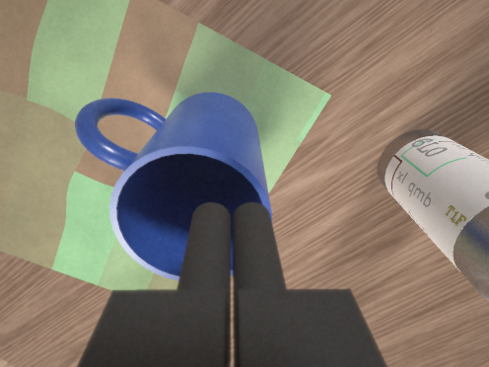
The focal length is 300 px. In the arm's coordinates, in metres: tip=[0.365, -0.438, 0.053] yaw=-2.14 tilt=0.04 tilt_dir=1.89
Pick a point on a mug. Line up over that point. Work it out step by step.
Mug: at (176, 179)
Going straight down, the gripper lands at: (235, 125)
Offset right in the image ≈ -0.042 m
Offset up in the image ≈ -0.035 m
Image right, in the arm's axes = (cos(yaw), sin(yaw)) = (cos(-2.14), sin(-2.14)) = (-0.539, -0.842)
Image up, in the arm's axes = (-sin(yaw), cos(yaw)) = (0.842, -0.539)
Move = offset right · image right + offset up · image up = -0.042 · (-0.539, -0.842) + (-0.035) · (0.842, -0.539) = (-0.007, 0.054) m
Goal = tip + move = (0.365, -0.438) + (-0.007, 0.054) = (0.358, -0.384) m
Distance to move = √((-0.007)² + 0.054²) = 0.054 m
Lined up before the move (within 0.02 m)? 0.054 ≥ 0.02, so no
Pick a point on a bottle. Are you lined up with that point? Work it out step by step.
Bottle: at (454, 204)
Going straight down, the gripper lands at: (235, 125)
Offset right in the image ≈ 0.115 m
Offset up in the image ≈ -0.018 m
Image right, in the arm's axes = (cos(yaw), sin(yaw)) = (cos(-2.14), sin(-2.14)) = (-0.539, -0.842)
Image up, in the arm's axes = (-sin(yaw), cos(yaw)) = (0.842, -0.539)
Move = offset right · image right + offset up · image up = 0.115 · (-0.539, -0.842) + (-0.018) · (0.842, -0.539) = (-0.077, -0.087) m
Goal = tip + move = (0.365, -0.438) + (-0.077, -0.087) = (0.288, -0.525) m
Distance to move = √((-0.077)² + (-0.087)²) = 0.116 m
Lined up (within 0.02 m)? 0.116 ≥ 0.02, so no
